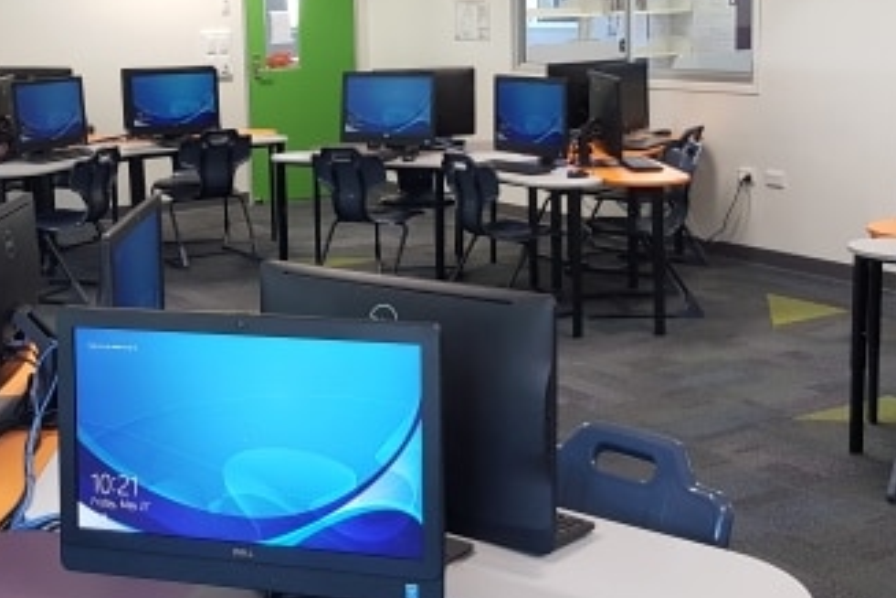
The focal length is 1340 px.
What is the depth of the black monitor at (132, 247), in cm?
272.3
